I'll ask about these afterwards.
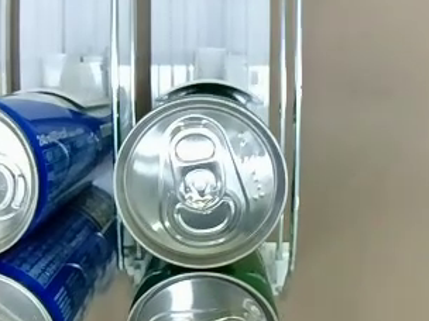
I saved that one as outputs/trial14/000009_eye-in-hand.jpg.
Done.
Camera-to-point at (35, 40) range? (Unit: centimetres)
I'd estimate 27.6 centimeters.
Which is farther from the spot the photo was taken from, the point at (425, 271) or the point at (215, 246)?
My answer is the point at (425, 271).
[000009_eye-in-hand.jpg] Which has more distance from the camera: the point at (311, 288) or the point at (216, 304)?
The point at (311, 288) is the more distant one.
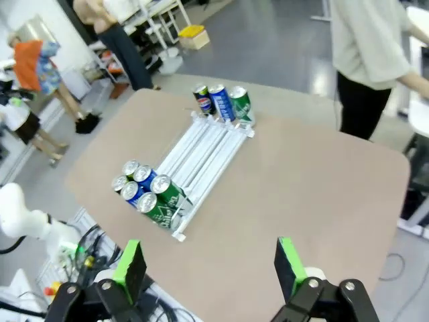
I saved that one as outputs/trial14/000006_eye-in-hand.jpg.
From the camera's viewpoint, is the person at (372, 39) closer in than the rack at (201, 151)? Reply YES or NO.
YES
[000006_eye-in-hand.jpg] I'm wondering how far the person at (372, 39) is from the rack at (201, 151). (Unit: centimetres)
Estimated: 61.6 centimeters.
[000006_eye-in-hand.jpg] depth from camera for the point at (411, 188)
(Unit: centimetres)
Around 117.2 centimeters.
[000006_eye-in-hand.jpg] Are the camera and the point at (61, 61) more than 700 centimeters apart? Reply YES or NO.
NO
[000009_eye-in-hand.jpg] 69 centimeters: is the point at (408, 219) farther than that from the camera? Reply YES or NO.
NO
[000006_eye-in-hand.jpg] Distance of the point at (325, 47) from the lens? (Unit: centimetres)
Depth: 226.8 centimeters.
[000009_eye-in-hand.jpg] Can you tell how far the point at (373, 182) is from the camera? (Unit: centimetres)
Close to 29.4 centimeters.
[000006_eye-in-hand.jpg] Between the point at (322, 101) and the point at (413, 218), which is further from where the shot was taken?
The farther one is the point at (322, 101).
